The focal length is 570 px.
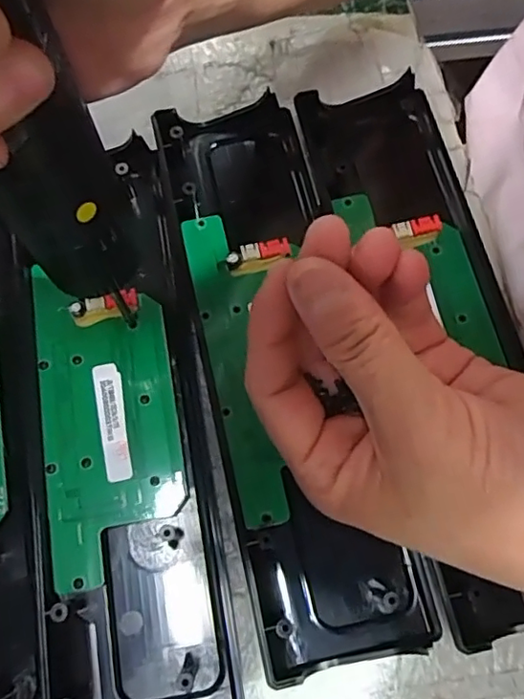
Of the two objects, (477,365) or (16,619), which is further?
(16,619)

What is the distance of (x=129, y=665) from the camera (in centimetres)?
21.2

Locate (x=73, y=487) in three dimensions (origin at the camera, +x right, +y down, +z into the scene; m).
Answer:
(-0.075, 0.055, 0.224)

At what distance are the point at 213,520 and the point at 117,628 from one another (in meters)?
0.05

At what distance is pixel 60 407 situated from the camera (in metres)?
0.23

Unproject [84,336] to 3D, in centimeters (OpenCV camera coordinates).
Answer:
(-7.6, -0.5, 24.4)

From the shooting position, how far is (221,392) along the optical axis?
0.786 feet

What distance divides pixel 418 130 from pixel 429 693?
25.6 centimetres

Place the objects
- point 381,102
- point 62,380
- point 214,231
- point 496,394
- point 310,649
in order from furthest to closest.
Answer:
point 381,102 > point 214,231 > point 62,380 > point 310,649 > point 496,394

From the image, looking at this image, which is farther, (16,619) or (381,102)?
(381,102)

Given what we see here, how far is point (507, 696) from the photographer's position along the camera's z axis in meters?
0.22

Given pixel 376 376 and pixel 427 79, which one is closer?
pixel 376 376

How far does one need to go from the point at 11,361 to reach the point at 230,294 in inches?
3.86

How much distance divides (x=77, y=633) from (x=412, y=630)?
5.00 inches

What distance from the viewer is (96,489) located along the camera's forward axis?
0.23 meters

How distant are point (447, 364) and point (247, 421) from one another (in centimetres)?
8.6

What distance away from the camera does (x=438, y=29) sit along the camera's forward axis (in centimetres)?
39.7

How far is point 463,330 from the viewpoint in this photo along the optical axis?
9.87 inches

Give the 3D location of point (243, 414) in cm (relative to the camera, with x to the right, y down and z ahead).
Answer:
(-0.8, 2.7, 23.7)

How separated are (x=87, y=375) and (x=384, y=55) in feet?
0.76

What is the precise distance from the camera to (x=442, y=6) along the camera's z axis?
1.249 ft

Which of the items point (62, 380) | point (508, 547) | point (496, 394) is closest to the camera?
point (508, 547)

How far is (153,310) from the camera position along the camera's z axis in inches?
9.87
